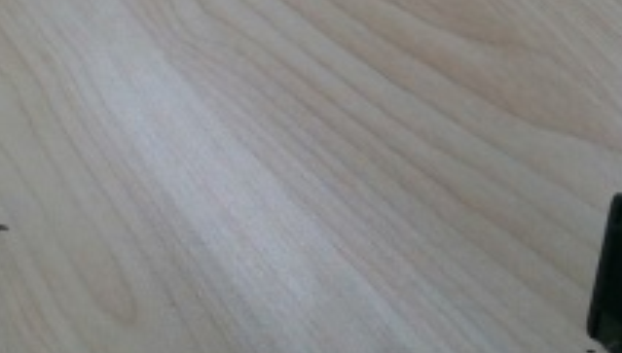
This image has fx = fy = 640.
point-to-point distance the point at (500, 156)–the point at (512, 336) (cm) ... 4.6
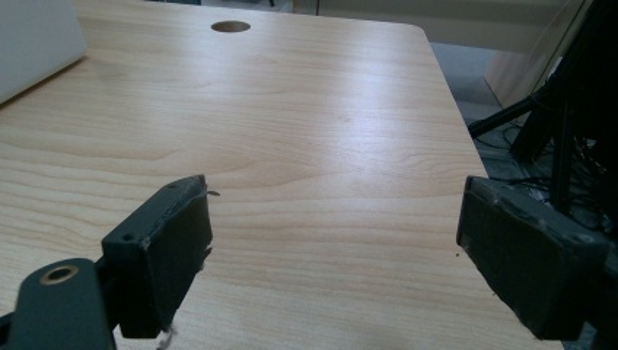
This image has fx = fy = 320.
point-to-point distance the point at (537, 235)–the point at (140, 266) (cm) ... 8.3
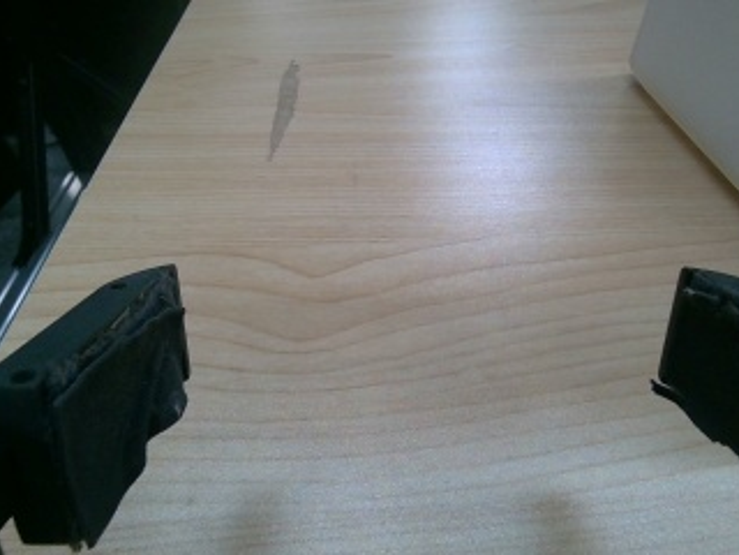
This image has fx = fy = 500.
point-to-point distance the point at (449, 230)–the point at (379, 45) (cm) ... 15.3
